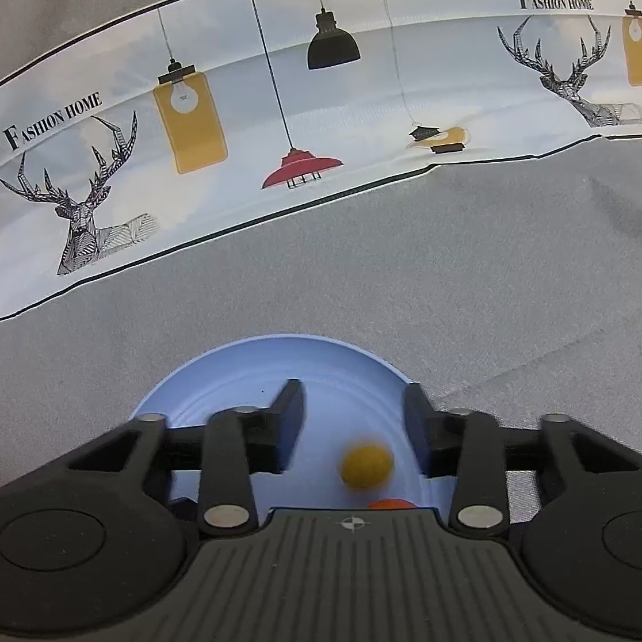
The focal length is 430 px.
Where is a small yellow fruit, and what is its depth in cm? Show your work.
Position in the image: (366, 464)
Opposite edges: (339, 466), (393, 466)
Size in pixels = 393 - 339 = 54 px
Physical size ≈ 2.9 cm
Depth = focal length × physical size / size in pixels = 430 × 2.9 / 54 = 23.1 cm
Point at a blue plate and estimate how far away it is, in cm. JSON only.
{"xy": [353, 394], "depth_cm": 24.5}
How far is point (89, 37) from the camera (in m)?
0.333
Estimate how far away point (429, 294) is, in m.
0.297
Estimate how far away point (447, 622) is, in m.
0.038
